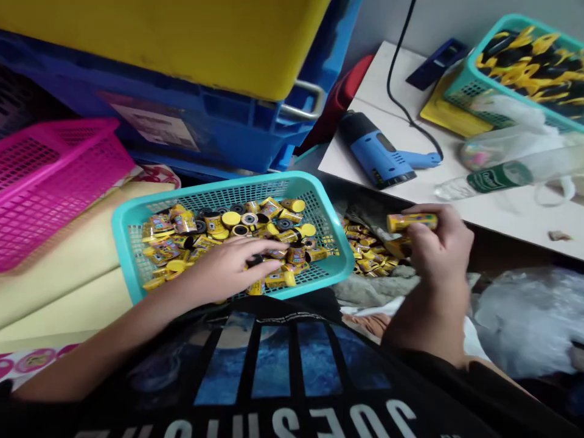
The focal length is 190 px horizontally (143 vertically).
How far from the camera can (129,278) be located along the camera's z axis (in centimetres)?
24.5

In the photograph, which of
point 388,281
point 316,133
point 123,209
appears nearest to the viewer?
point 123,209

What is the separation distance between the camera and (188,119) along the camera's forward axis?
0.24 m

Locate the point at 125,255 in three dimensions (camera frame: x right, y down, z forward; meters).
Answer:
(-0.251, 0.073, 0.247)

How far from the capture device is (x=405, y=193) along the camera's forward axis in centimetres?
52.0

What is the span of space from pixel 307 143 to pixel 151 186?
58.3 centimetres

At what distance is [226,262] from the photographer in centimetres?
18.7

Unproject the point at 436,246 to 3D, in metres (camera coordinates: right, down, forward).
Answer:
(0.146, 0.039, 0.229)

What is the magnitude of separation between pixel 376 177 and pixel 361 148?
8.8 centimetres

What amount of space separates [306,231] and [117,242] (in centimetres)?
31.5

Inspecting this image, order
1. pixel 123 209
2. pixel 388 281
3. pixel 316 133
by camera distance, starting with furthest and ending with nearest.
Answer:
1. pixel 316 133
2. pixel 388 281
3. pixel 123 209

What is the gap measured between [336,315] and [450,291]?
0.26 m

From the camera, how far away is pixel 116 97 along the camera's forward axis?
0.723 feet

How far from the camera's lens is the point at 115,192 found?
32.3cm

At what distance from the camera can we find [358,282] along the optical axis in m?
0.56

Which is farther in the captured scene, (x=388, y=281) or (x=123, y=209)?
(x=388, y=281)

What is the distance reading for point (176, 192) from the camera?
28.8 cm

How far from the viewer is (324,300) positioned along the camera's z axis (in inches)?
16.73

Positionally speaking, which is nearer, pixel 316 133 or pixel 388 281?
pixel 388 281

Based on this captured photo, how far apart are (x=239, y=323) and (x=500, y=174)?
0.55 meters

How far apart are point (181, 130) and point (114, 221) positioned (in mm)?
212

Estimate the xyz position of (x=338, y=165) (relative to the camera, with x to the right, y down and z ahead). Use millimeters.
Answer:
(101, -162, 465)
